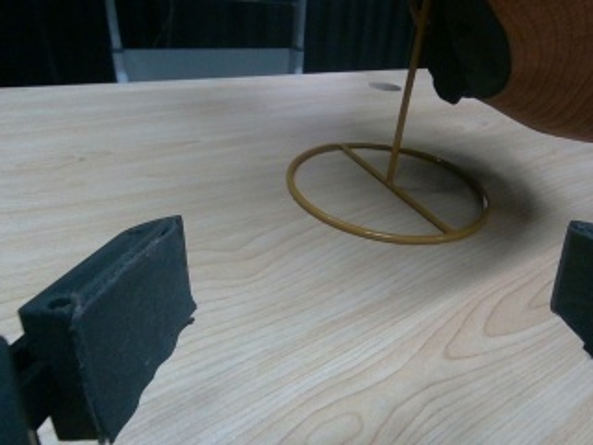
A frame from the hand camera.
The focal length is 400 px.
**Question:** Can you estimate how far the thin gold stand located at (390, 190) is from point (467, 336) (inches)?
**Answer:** 5.9

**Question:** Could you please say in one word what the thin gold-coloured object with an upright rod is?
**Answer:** Stand

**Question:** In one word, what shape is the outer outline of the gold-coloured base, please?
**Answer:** Circle

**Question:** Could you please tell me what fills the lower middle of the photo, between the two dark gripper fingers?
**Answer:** It is a tabletop with a light wood grain.

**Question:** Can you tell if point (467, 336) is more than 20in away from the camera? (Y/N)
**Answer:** N

